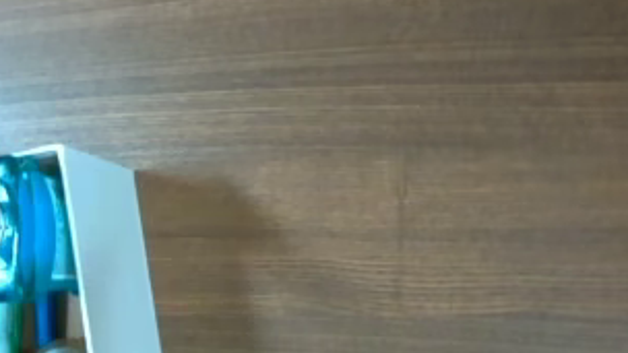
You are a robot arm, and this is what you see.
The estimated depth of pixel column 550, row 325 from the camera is 16 in.
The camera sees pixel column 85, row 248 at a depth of 14 in.
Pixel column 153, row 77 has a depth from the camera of 18 in.
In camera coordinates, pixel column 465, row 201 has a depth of 17 in.
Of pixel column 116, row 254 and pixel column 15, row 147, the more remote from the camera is pixel column 15, row 147.
